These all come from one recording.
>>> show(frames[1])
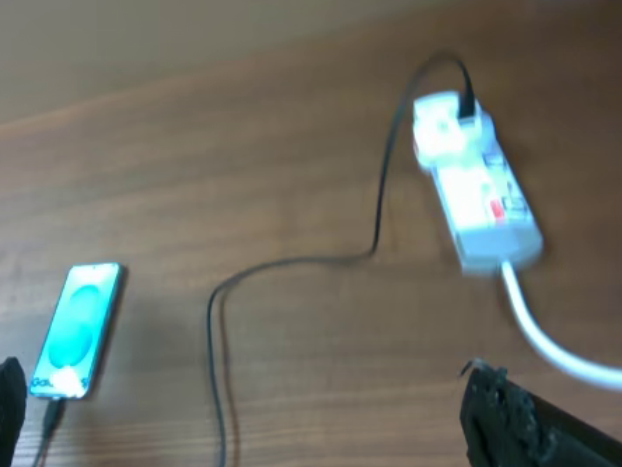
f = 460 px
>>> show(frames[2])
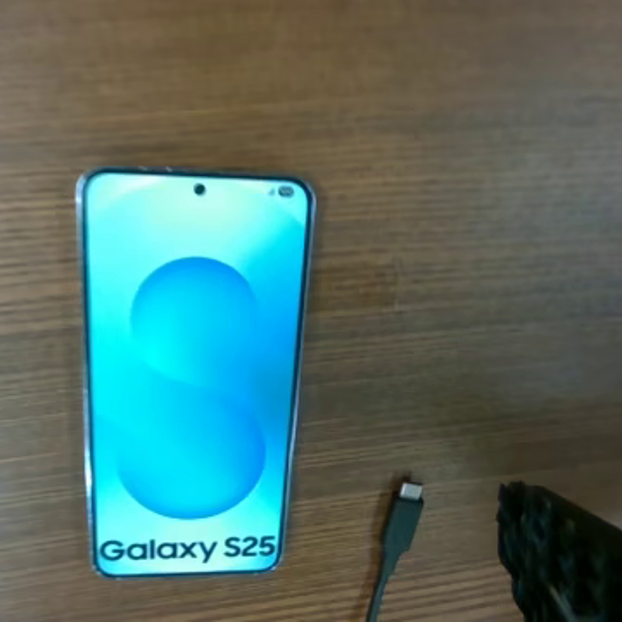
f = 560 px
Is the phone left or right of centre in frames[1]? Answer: left
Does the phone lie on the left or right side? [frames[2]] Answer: left
